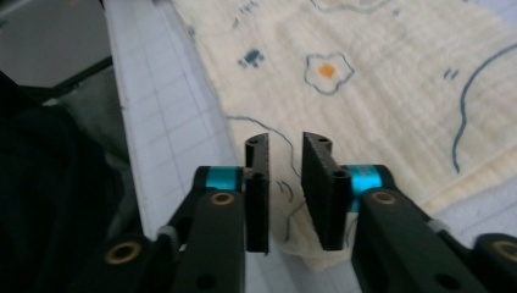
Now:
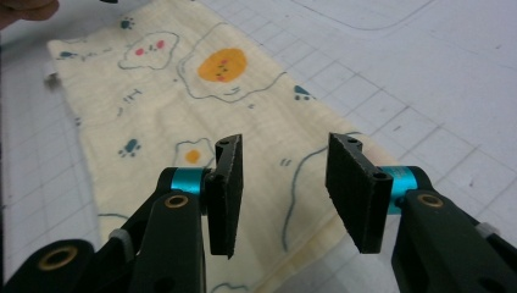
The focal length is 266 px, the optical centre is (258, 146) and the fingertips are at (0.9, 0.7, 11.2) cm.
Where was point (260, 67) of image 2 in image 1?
out of view
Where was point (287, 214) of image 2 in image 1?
[456, 133]
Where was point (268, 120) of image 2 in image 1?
[422, 25]
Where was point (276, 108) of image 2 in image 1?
[431, 9]
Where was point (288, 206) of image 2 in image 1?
[457, 125]
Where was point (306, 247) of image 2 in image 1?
[480, 172]
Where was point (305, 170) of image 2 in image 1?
[481, 82]
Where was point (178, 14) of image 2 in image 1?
out of view
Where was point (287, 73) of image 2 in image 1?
out of view
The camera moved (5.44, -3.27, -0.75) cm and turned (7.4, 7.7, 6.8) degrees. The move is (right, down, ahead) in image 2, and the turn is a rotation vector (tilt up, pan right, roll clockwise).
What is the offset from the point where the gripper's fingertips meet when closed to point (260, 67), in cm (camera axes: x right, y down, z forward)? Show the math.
In image 1: out of view, so can't triangulate
Estimated depth ~ 18.6 cm
Right of the camera = (x - centre x) * depth / focal length = (260 - 258) * 18.6 / 266 = 0.1 cm
Down from the camera = (y - centre y) * depth / focal length = (67 - 146) * 18.6 / 266 = -5.5 cm
Offset = (right, down, depth) - fingertips = (0.1, -5.5, 18.6) - (0.9, 0.7, 11.2) = (-0.8, -6.2, 7.4) cm
Between the fingers? no
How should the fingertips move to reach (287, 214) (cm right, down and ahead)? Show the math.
In image 1: (456, 133)
Lens distortion: small
Corrected for the turn = (456, 133) rotated by (-7.4, -7.7, -6.8) degrees = (404, 148)
Parallax in x = 404 - 287 = 117 px
Pixels from centre = 404 - 258 = 146 px
Depth = (focal length * move right - pixels from centre * move ahead) / parallax = (266 * 5.44 - 146 * (-0.75)) / 117 = (1447.04 - (-109.5)) / 117 = 1556.54 / 117 = 13.3 cm
Right of the camera = (x - centre x) * depth / focal length = (287 - 258) * 13.3 / 266 = 1.5 cm
Down from the camera = (y - centre y) * depth / focal length = (214 - 146) * 13.3 / 266 = 3.4 cm
Offset = (right, down, depth) - fingertips = (1.5, 3.4, 13.3) - (0.9, 0.7, 11.2) = (0.6, 2.7, 2.1) cm
Between the fingers? no
